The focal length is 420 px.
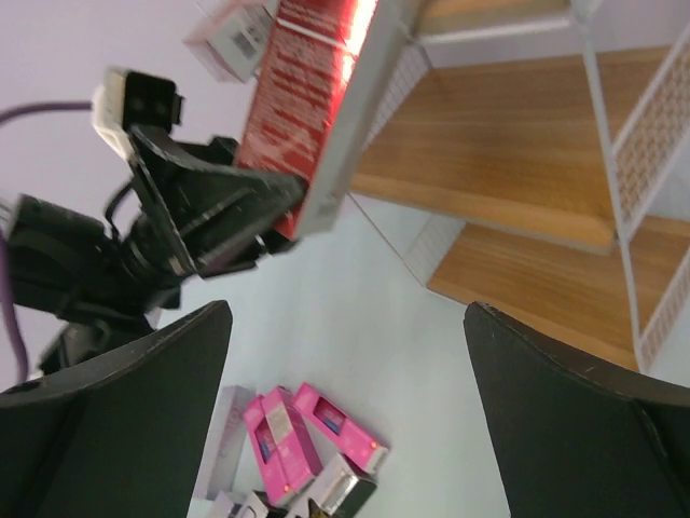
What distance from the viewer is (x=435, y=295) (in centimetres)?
62.4

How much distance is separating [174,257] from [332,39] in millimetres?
148

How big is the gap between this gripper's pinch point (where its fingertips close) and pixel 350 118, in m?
0.116

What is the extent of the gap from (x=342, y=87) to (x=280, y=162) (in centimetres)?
5.2

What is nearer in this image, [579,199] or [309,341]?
[579,199]

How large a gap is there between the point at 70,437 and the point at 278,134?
190mm

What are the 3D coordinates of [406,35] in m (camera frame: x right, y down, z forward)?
(0.029, -0.116, 0.213)

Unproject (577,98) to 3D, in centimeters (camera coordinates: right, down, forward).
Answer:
(18.5, -13.2, 33.9)

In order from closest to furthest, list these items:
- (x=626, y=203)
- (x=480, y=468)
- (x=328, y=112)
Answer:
(x=328, y=112) → (x=626, y=203) → (x=480, y=468)

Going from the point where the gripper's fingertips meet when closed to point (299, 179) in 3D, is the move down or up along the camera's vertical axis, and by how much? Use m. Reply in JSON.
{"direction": "up", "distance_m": 0.061}

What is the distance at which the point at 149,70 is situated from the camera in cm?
61.6

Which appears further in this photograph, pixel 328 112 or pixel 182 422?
pixel 328 112

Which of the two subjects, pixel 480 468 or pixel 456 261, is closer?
pixel 480 468

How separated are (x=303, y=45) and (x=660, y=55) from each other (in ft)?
0.927

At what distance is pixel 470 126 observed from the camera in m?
0.398

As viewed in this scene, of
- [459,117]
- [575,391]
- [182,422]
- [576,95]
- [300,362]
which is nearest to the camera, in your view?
[575,391]

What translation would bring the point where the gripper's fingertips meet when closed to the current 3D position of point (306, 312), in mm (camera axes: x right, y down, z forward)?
(-76, 74, 613)

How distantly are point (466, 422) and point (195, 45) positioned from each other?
47.2cm

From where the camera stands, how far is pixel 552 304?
1.657 ft

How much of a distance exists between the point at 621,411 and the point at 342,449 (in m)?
0.521

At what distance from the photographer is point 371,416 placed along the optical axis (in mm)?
575

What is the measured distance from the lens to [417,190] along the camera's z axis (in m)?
0.389

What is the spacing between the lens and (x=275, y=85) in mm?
224

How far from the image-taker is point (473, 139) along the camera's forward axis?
0.384 m

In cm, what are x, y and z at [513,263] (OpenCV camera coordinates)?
(22.0, 0.3, 56.5)

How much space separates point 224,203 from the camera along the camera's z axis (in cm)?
23.3

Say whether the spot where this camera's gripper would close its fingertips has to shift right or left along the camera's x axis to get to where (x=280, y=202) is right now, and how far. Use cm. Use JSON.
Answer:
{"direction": "left", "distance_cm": 3.6}
